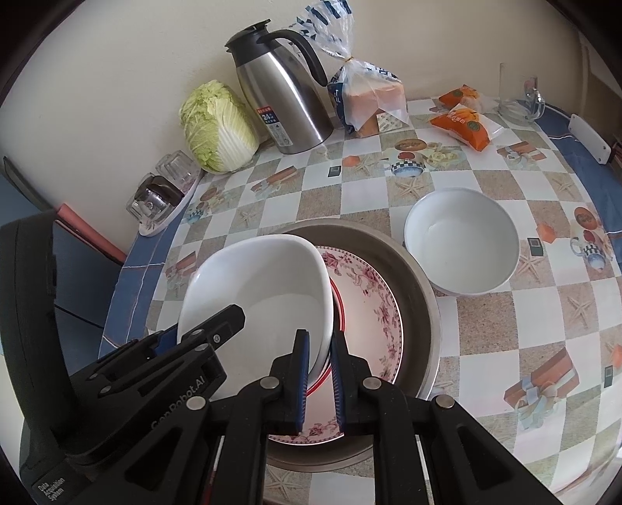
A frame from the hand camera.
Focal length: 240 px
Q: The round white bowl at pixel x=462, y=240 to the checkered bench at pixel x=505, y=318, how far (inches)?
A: 3.6
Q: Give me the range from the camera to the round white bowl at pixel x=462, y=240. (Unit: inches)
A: 8.1
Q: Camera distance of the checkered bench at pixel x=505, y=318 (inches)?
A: 6.9
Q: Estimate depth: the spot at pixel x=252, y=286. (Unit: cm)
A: 17.6
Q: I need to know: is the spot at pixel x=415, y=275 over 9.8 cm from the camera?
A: Yes.
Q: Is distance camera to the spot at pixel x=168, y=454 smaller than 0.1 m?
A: Yes.
